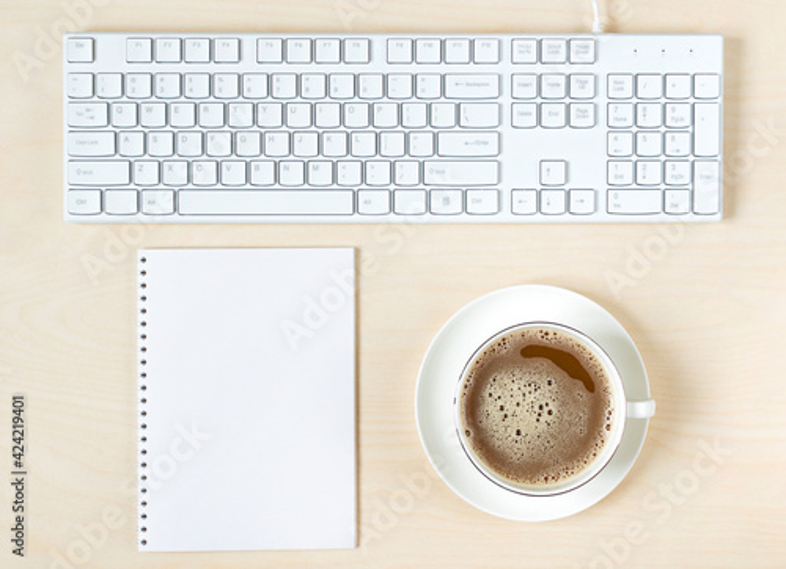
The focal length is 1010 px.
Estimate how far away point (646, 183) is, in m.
0.662
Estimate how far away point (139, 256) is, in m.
0.674
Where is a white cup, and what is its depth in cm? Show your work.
Position in the image: (617, 417)
Opposite edges: (459, 439), (651, 400)
Apparent size = sqrt((651 - 459)^2 + (439 - 400)^2) = 196 px
Real size ≈ 12.3 cm
Depth = focal length * real size / apparent size = 1010 * 12.3 / 196 = 63.4 cm
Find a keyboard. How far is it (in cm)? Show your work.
Position in the image: (393, 128)
Opposite edges: (68, 128), (719, 128)
Apparent size = 719 - 68 = 651 px
Real size ≈ 42.8 cm
Depth = focal length * real size / apparent size = 1010 * 42.8 / 651 = 66.4 cm
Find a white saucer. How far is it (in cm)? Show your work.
Position in the image: (462, 351)
Opposite edges: (488, 511), (550, 288)
Apparent size = sqrt((550 - 488)^2 + (511 - 288)^2) = 231 px
Real size ≈ 15.3 cm
Depth = focal length * real size / apparent size = 1010 * 15.3 / 231 = 66.9 cm
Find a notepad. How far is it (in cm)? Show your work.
Position in the image: (246, 400)
Opposite edges: (242, 547), (249, 249)
Apparent size = sqrt((249 - 242)^2 + (547 - 249)^2) = 298 px
Real size ≈ 20.0 cm
Depth = focal length * real size / apparent size = 1010 * 20.0 / 298 = 67.8 cm
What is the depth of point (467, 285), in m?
0.680
